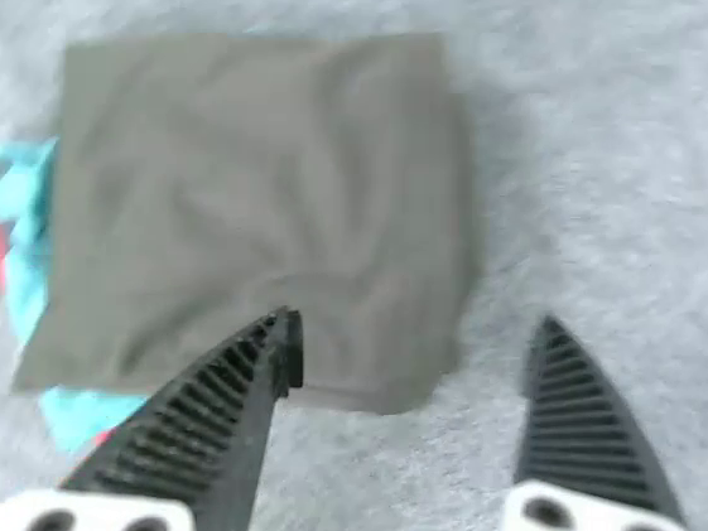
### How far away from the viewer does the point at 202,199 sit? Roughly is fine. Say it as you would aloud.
twenty-five centimetres

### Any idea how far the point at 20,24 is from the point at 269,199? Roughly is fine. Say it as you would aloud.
fifteen centimetres

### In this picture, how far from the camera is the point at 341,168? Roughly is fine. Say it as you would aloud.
twenty-six centimetres

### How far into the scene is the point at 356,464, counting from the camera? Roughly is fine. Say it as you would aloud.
twenty-nine centimetres

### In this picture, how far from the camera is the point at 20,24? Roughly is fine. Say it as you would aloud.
twenty-seven centimetres

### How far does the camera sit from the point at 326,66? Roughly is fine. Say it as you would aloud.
twenty-six centimetres

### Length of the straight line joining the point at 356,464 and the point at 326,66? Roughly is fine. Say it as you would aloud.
nineteen centimetres

